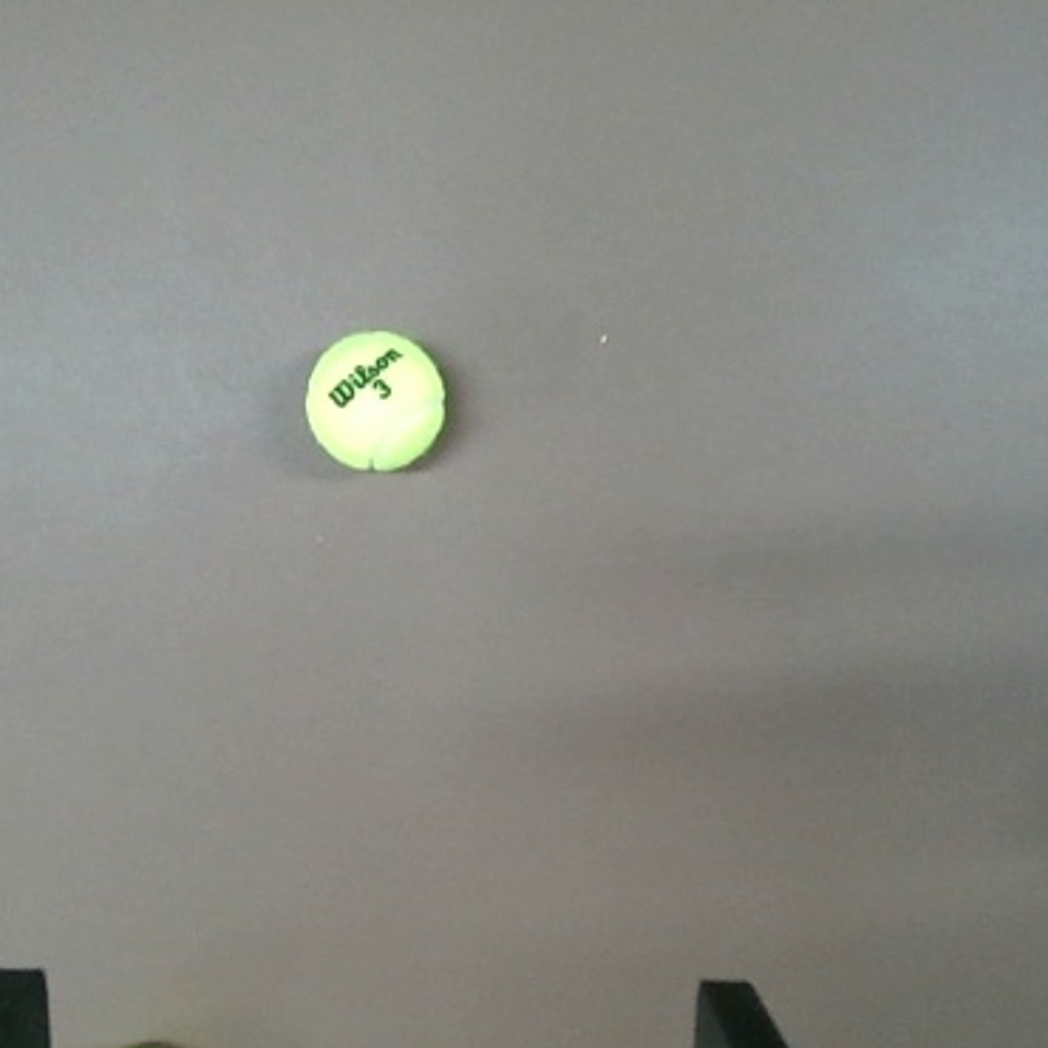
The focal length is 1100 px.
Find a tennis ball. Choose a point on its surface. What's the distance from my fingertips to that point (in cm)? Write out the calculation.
Where the fingertips would meet: pixel (373, 1041), depth: about 16.4 cm
Tennis ball: pixel (372, 386), depth: about 52.3 cm
Forward = object depth - fingertip depth = 52.3 - 16.4 = 35.9 cm
Right of the fingertips: about -2.3 cm
Down from the fingertips: about -17.7 cm
Straight-line distance = sqrt(forward^2 + right^2 + down^2) = sqrt(35.9^2 + (-2.3)^2 + (-17.7)^2) = 40.1 cm
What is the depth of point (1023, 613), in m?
0.594
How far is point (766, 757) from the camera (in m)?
0.610
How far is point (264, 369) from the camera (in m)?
0.583
